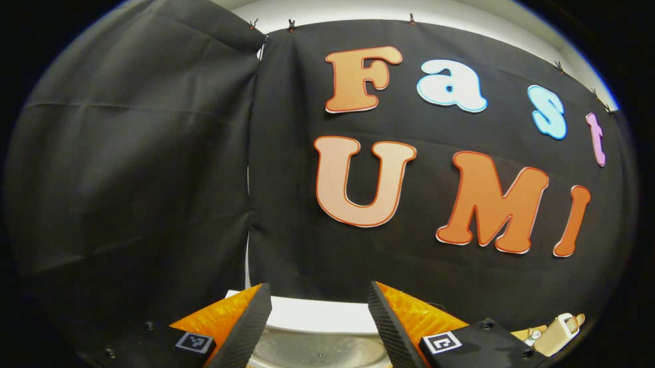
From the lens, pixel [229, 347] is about 5.8cm away.
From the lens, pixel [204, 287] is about 60.3cm away.
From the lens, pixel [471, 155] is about 51.9cm away.
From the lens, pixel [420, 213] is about 58.1cm away.
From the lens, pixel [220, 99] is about 63.1cm away.
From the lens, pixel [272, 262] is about 80.6cm away.
